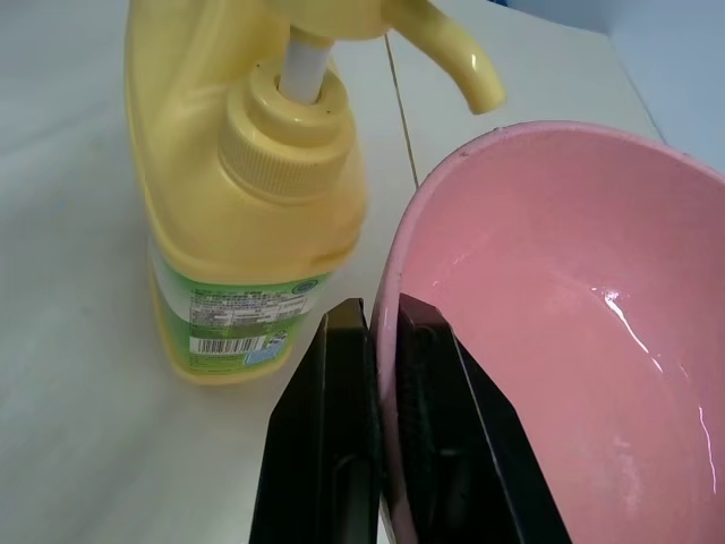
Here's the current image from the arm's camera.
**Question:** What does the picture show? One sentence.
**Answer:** A black gripper holds the rim of a glossy pink bowl-like container next to a yellow pump bottle on a pale surface.

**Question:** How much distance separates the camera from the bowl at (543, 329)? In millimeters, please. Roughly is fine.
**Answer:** 145 millimeters

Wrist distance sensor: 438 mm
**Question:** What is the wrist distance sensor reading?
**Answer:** 438 mm

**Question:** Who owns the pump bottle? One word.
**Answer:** Unknown

